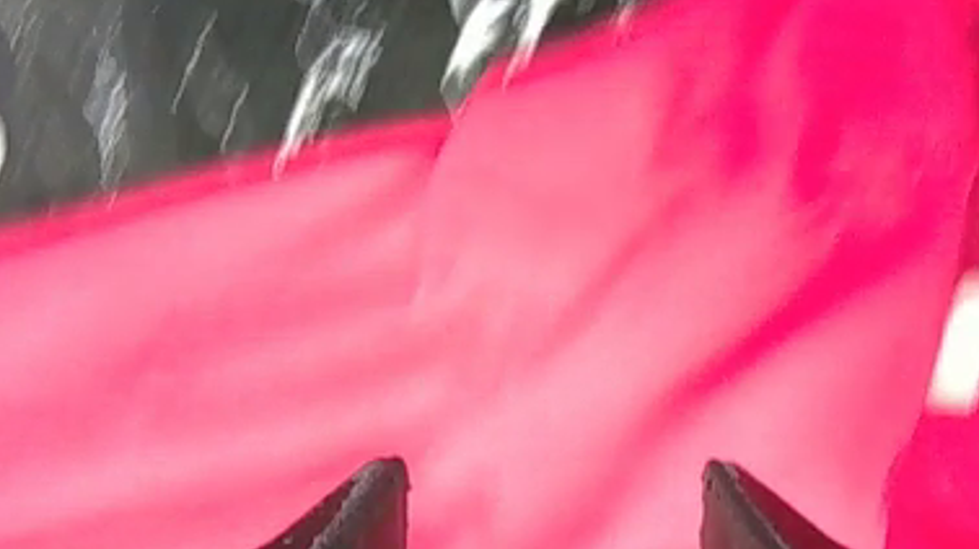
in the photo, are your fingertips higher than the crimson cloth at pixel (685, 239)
No

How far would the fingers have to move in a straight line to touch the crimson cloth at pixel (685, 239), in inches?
Roughly 6.1 inches

